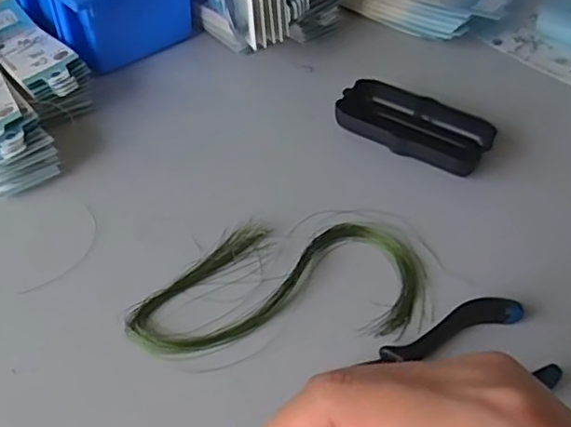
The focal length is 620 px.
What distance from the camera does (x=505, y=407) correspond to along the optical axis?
0.501 ft

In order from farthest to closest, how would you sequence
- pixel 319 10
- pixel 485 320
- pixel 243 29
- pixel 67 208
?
pixel 319 10 → pixel 243 29 → pixel 67 208 → pixel 485 320

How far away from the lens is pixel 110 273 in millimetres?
381

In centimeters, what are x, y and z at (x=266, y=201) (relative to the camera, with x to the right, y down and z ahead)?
(-1.3, -0.9, 42.6)

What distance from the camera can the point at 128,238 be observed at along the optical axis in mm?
401

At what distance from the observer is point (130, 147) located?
1.501 feet

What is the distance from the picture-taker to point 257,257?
394 millimetres

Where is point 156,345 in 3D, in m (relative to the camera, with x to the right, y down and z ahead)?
(-0.073, 0.074, 0.347)

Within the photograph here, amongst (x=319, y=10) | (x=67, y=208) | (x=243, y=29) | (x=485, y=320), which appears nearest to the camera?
(x=485, y=320)

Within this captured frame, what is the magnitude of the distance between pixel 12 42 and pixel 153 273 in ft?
0.86

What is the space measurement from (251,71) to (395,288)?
0.24 m

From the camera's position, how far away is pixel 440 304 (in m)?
0.37

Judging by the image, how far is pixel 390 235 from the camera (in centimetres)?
40.8

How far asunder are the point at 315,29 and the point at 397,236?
0.749 ft

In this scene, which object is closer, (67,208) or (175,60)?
(67,208)

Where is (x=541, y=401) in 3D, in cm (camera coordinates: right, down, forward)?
(6.3, 4.6, 15.8)

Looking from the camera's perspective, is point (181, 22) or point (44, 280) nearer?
point (44, 280)

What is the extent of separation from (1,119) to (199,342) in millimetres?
210

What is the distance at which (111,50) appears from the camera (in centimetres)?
50.8

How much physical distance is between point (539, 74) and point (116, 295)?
395mm

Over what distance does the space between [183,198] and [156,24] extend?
185mm

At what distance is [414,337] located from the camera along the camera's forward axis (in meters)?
0.36

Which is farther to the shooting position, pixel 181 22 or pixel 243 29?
pixel 181 22
